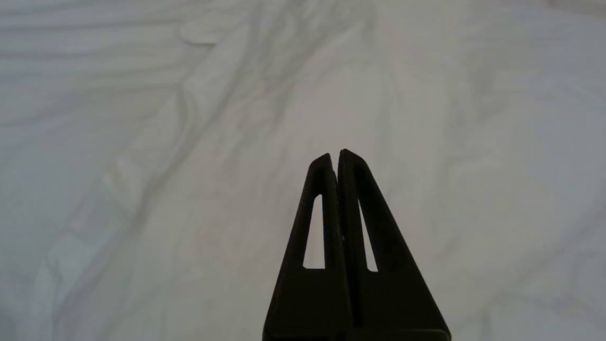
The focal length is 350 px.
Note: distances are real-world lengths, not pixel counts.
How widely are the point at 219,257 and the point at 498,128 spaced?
1.293 feet

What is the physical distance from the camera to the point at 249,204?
0.358 metres

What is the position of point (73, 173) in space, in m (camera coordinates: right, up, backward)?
(-0.254, -0.003, -0.383)

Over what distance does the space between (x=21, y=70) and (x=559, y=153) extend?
0.719 meters

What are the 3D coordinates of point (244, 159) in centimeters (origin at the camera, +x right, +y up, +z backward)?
(-6.3, 1.2, -37.7)

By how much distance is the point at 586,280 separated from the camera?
15.48 inches

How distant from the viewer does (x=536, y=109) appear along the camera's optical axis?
1.603 feet

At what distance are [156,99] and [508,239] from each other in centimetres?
47.6

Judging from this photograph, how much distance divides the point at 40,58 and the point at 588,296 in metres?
0.740

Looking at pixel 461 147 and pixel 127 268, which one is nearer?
pixel 127 268

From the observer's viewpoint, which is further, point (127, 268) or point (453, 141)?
point (453, 141)

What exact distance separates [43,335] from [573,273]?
564 millimetres

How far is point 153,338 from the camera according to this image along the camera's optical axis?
30.4cm

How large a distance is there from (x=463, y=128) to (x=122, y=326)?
44.6 centimetres

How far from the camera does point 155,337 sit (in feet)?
0.999

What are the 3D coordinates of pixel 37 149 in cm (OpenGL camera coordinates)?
(-30.3, 2.4, -39.7)

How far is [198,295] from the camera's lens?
31.7cm

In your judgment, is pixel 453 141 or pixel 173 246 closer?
pixel 173 246

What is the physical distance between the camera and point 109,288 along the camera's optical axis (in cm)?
30.4

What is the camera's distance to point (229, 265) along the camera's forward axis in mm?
331

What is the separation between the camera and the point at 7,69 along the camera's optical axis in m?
0.445
